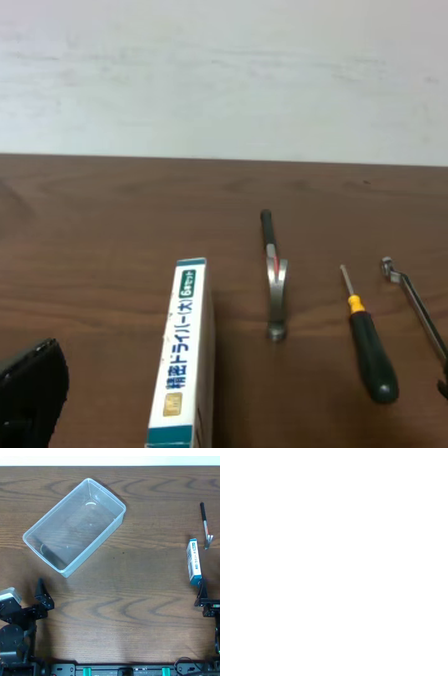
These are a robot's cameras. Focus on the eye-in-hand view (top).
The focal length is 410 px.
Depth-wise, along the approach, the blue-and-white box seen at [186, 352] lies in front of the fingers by 8 centimeters.
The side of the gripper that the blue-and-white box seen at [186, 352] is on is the left.
